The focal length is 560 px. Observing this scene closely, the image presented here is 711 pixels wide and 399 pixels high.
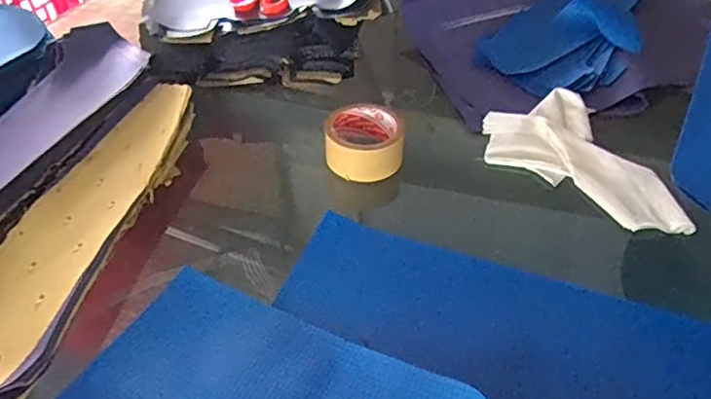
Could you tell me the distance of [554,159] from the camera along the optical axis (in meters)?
0.654

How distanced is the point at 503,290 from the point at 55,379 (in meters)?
0.421

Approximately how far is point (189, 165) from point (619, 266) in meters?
0.503

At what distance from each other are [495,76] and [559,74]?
8.7cm

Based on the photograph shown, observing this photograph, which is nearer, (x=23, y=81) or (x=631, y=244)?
(x=631, y=244)

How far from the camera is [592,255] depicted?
62.6 centimetres

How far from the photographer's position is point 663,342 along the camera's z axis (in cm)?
48.8

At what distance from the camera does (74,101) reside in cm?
65.1

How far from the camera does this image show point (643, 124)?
71.0cm

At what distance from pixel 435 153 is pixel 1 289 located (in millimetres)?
484

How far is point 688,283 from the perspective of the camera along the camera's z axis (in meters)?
0.571

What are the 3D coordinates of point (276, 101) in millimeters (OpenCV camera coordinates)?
(-113, -139, 793)

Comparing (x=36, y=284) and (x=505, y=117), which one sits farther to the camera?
(x=505, y=117)

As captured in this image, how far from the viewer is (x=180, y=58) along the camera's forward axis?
2.399 feet

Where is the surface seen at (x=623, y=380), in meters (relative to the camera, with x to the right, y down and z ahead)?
(0.237, 0.160, 0.494)

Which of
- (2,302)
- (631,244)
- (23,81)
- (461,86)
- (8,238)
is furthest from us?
(461,86)

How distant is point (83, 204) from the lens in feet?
1.810

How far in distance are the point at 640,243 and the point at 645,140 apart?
7.32 inches

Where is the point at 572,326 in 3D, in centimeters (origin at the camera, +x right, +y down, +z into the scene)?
(20.1, 11.8, 51.8)

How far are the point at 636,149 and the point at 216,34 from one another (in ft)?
1.827

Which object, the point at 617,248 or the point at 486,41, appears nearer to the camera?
the point at 617,248

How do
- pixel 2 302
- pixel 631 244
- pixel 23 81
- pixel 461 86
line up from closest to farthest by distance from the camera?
pixel 2 302 → pixel 631 244 → pixel 23 81 → pixel 461 86

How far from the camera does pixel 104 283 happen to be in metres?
0.544
